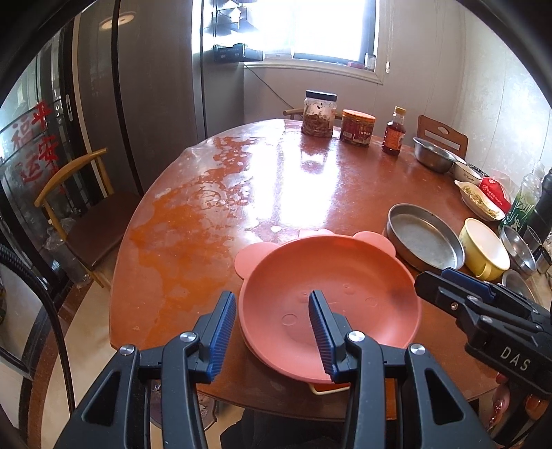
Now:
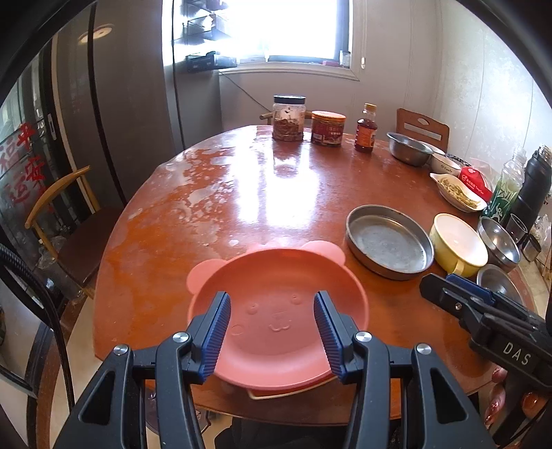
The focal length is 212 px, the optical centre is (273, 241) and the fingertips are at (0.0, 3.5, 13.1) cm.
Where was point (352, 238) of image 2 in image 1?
[395, 233]
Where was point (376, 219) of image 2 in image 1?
[411, 218]
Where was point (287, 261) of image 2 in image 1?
[340, 250]
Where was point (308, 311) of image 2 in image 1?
[361, 302]
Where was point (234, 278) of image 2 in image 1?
[284, 264]
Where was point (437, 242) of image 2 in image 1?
[468, 244]
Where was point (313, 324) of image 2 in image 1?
[366, 316]
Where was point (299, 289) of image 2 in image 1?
[351, 279]
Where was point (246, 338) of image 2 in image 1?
[298, 328]
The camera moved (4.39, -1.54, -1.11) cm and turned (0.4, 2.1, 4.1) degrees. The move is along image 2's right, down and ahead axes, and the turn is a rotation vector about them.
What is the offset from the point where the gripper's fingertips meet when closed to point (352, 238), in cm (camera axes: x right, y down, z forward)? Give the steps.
In image 1: (395, 233)
Lens distortion: too large to triangulate
Estimated depth ≈ 24.9 cm
Right of the camera ≈ 9.7 cm
Down from the camera ≈ -0.3 cm
Offset = (right, down, depth) - fingertips = (9.7, -0.3, 24.9) - (0.0, 3.5, 13.1) = (9.7, -3.8, 11.8) cm
Between the fingers? no
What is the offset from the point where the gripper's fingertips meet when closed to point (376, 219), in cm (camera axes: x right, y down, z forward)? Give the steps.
In image 1: (411, 218)
Lens distortion: too large to triangulate
Estimated depth ≈ 30.7 cm
Right of the camera ≈ 16.3 cm
Down from the camera ≈ -3.5 cm
Offset = (right, down, depth) - fingertips = (16.3, -3.5, 30.7) - (0.0, 3.5, 13.1) = (16.3, -7.0, 17.6) cm
Between the fingers? no
